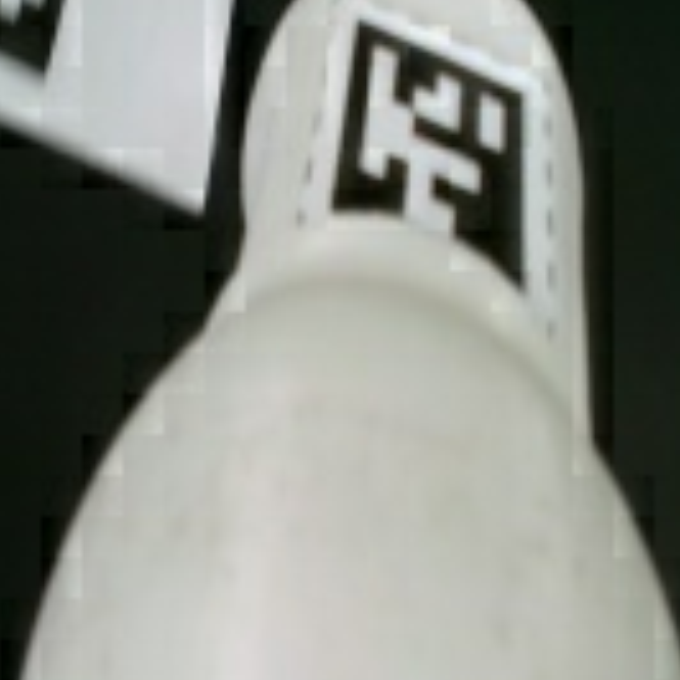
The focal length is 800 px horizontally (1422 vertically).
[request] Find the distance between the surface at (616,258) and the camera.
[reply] 11.1 inches.
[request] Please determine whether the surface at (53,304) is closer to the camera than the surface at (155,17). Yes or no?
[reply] Yes.
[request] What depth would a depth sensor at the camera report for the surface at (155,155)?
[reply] 9.4 inches.
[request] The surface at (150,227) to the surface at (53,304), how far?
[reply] 1.2 inches.
